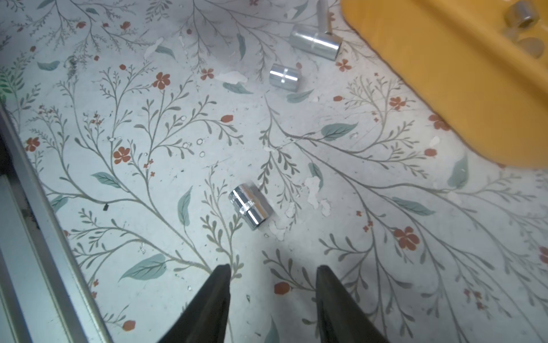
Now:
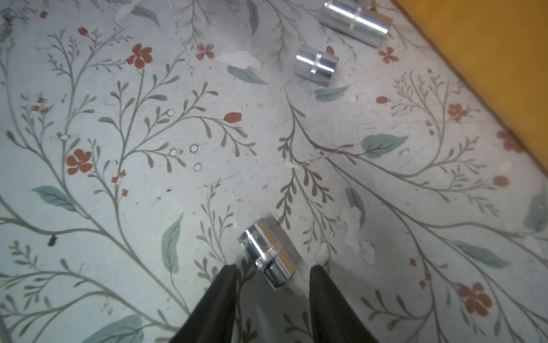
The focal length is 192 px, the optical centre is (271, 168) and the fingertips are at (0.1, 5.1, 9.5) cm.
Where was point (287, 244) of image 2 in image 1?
[264, 203]
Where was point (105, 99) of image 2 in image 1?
[138, 112]
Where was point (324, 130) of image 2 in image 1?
[293, 123]
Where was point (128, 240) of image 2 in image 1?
[155, 205]
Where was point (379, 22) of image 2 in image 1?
[332, 42]
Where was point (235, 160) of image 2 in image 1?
[228, 148]
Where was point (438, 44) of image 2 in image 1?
[380, 54]
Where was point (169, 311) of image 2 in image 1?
[183, 251]
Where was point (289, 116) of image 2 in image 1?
[268, 115]
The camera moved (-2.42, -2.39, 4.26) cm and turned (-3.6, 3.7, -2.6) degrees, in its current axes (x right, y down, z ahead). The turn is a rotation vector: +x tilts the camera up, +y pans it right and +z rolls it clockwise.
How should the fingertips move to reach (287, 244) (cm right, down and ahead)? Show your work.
Same point in image 1: (264, 203)
Lens distortion: small
Corrected for the turn = (264, 203) rotated by (3.6, -3.7, 2.6) degrees = (250, 190)
Shift in y = 190 - 244 = -54 px
Pixels from centre = 190 - 168 = 22 px
Depth = (focal length * move down - pixels from centre * move ahead) / shift = (192 * (-2.39) - 22 * 4.26) / (-54) = (-458.88 - 93.72) / (-54) = -552.6 / (-54) = 10.2 cm
Right of the camera ≈ 0.9 cm
Down from the camera ≈ 3.8 cm
From the fingertips = (right, down, depth) - fingertips = (0.9, 3.8, 10.2) - (0.1, 5.1, 9.5) = (0.8, -1.3, 0.7) cm
Between the fingers? maybe
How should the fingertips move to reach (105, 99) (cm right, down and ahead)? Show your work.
Same point in image 1: (138, 112)
Lens distortion: small
Corrected for the turn = (138, 112) rotated by (3.6, -3.7, 2.6) degrees = (119, 89)
Shift in x = 119 - 105 = 14 px
Pixels from centre = 119 - 271 = -152 px
Depth = (focal length * move right - pixels from centre * move ahead) / shift = (192 * (-2.42) - (-152) * 4.26) / 14 = (-464.64 - (-647.52)) / 14 = 182.88 / 14 = 13.1 cm
Right of the camera ≈ -11.3 cm
Down from the camera ≈ -4.4 cm
From the fingertips = (right, down, depth) - fingertips = (-11.3, -4.4, 13.1) - (0.1, 5.1, 9.5) = (-11.4, -9.5, 3.6) cm
Between the fingers? no
